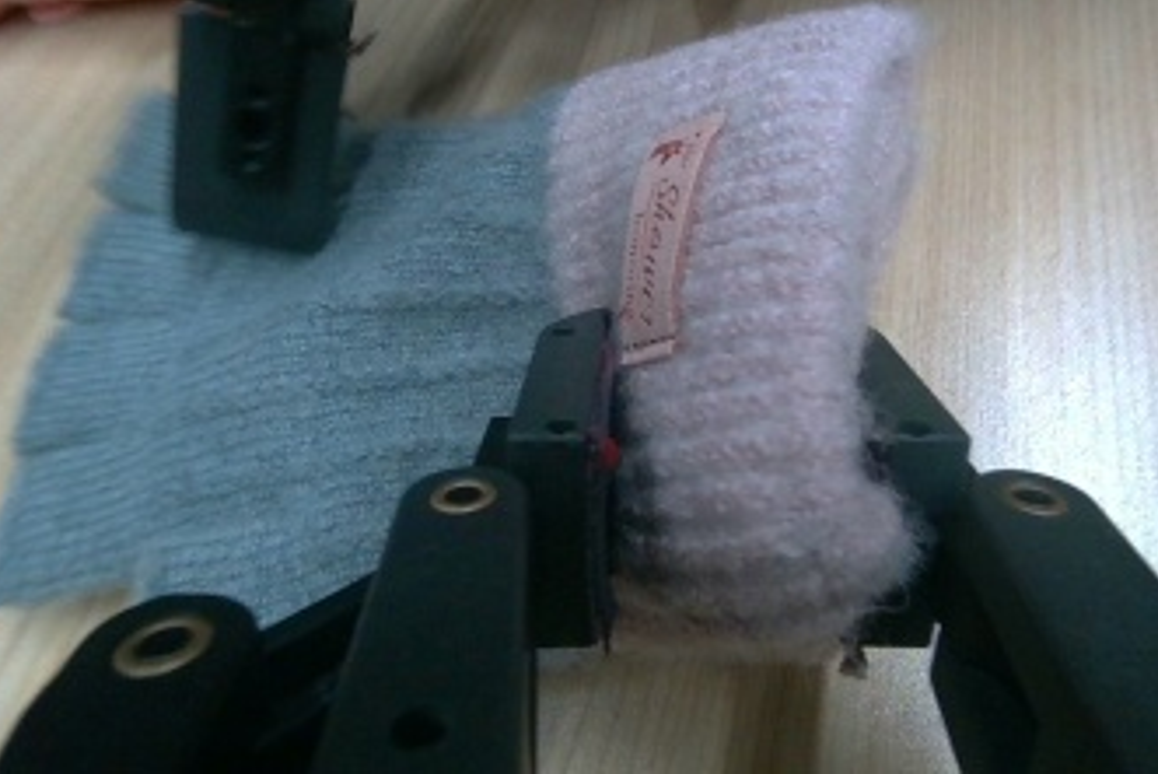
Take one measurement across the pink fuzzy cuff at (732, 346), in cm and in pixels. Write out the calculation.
Physical size ≈ 7.6 cm
Edges: (732, 36), (732, 642)
Apparent size = 642 − 36 = 606 px
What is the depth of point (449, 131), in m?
0.152
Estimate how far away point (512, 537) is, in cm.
6.4
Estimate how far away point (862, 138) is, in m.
0.089
